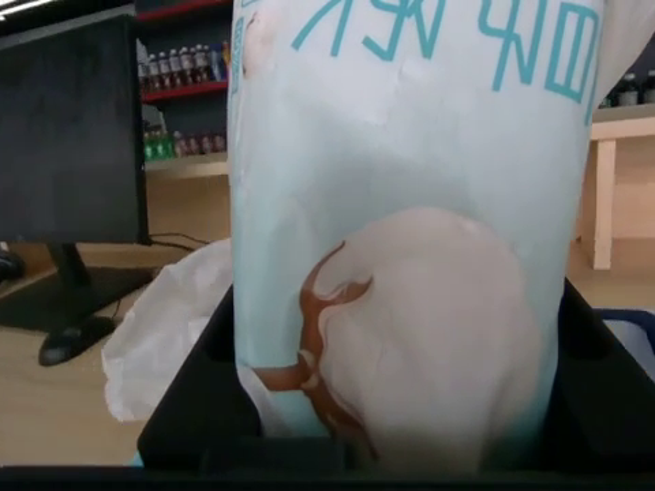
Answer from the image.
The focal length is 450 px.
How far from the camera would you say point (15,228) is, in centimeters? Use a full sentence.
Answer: Looking through the camera, point (15,228) is about 71.3 centimeters away.
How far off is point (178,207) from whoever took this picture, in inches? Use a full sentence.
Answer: Point (178,207) lies at roughly 33.5 inches from the camera.
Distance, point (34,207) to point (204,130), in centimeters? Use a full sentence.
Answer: The straight-line distance between point (34,207) and point (204,130) is 183.2 centimeters.
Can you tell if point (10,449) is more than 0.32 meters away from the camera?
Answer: Yes
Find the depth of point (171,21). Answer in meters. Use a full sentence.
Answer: The camera is separated from point (171,21) by 2.234 meters.
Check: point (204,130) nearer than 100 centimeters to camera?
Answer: No
